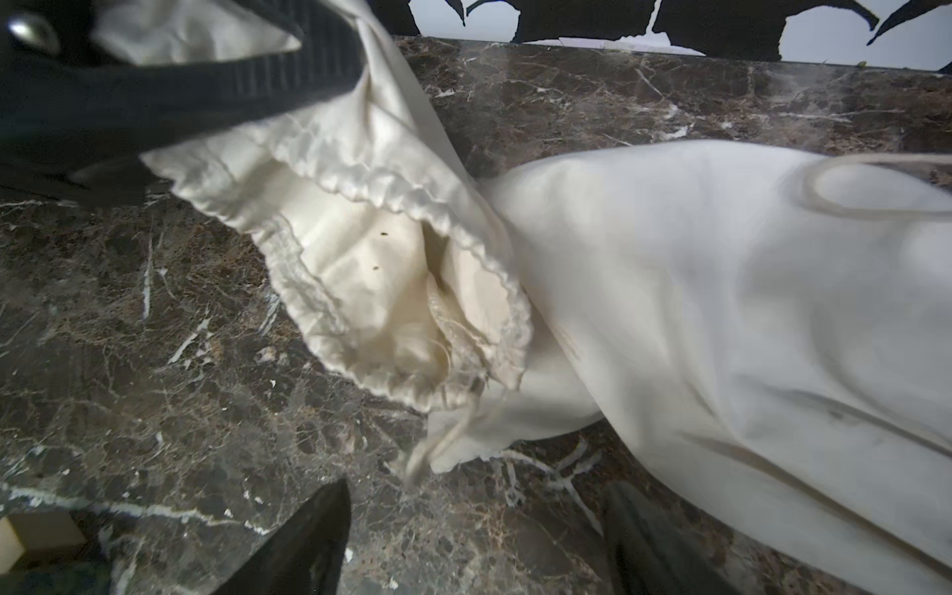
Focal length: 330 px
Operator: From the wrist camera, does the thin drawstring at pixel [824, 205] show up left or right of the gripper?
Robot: Looks like right.
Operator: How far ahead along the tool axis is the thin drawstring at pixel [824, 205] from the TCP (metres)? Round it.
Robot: Roughly 0.06 m.
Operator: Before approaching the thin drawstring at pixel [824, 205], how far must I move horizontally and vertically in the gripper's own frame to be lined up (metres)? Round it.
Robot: The gripper should go 0.13 m to the right and 0.06 m up.
